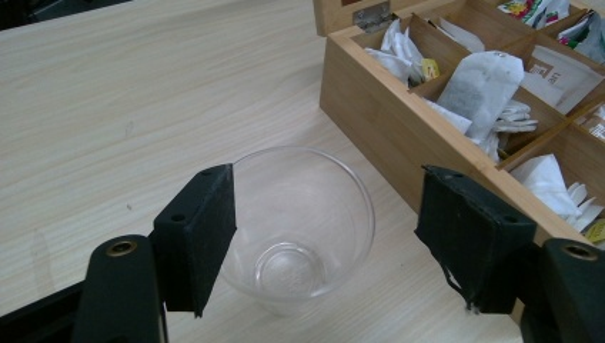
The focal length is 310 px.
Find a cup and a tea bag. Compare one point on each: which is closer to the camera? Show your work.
Cup: at (301, 243), depth: about 21.9 cm
Tea bag: at (481, 86), depth: about 19.1 cm
Compare the depths: 19.1 < 21.9
Answer: tea bag
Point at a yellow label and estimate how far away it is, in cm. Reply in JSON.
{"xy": [595, 232], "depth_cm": 19.2}
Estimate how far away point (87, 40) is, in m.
0.342
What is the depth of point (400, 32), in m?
0.246
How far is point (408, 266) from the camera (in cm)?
21.0
